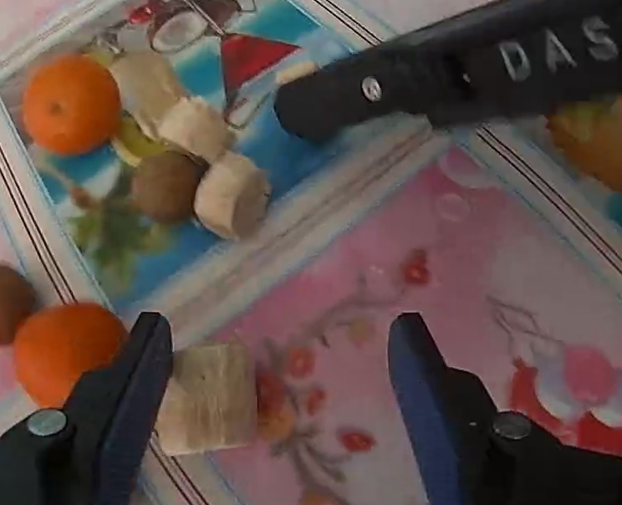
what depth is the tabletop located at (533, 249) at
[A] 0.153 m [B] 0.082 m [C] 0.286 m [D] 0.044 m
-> [A] 0.153 m
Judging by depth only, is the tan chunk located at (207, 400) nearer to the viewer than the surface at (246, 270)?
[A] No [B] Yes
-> [B] Yes
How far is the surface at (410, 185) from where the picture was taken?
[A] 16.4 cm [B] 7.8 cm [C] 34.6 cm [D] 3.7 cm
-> [A] 16.4 cm
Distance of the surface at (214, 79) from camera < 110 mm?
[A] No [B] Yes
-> [A] No
